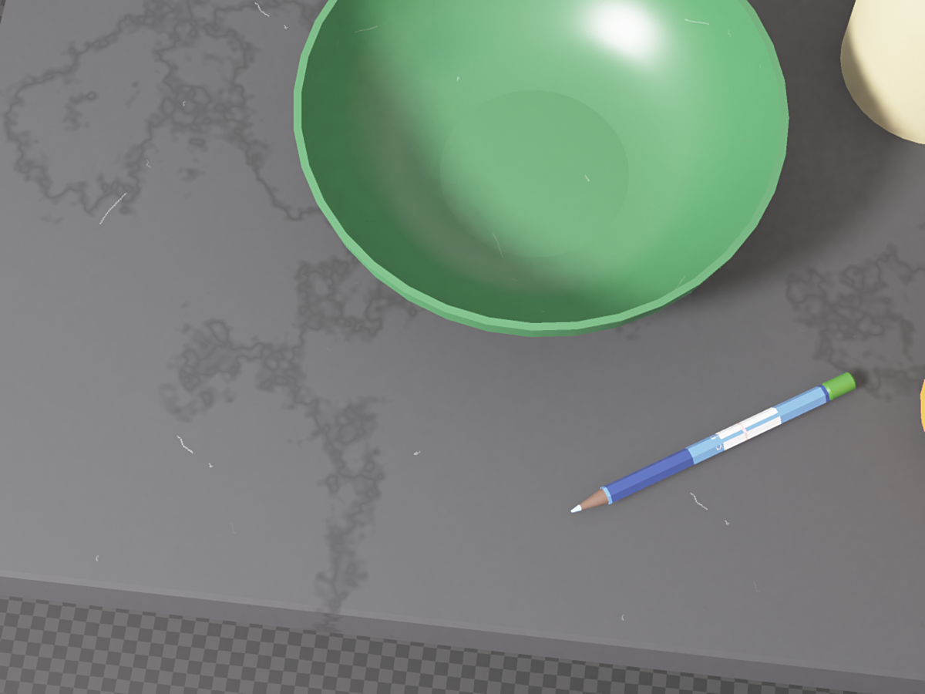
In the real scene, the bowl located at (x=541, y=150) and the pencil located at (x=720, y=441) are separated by 0.147 m, point to point.
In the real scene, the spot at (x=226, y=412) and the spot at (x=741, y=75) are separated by 0.247 m, point to point.
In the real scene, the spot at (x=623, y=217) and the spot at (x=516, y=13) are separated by 0.100 m, point to point.
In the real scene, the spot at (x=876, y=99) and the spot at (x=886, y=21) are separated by 0.048 m, point to point.
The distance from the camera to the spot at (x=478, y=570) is 0.806 m.
